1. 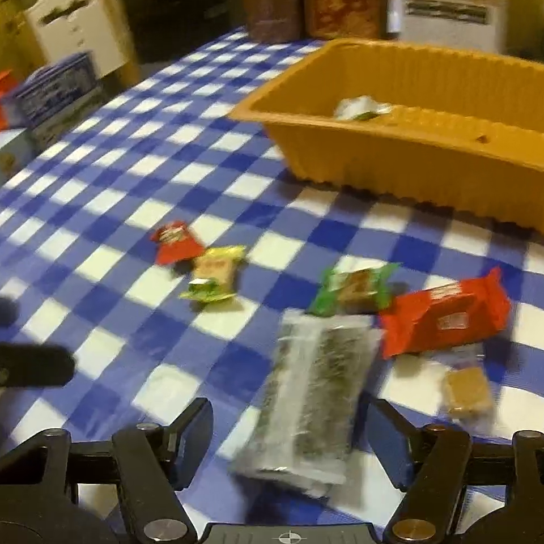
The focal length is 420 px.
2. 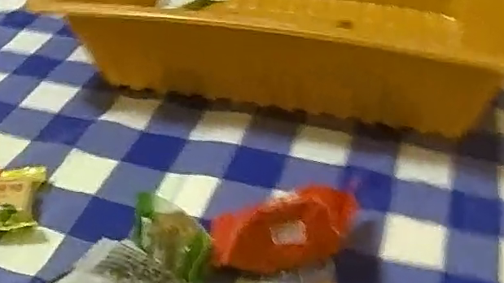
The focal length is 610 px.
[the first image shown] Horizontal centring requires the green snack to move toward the left.
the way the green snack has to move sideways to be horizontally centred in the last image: right.
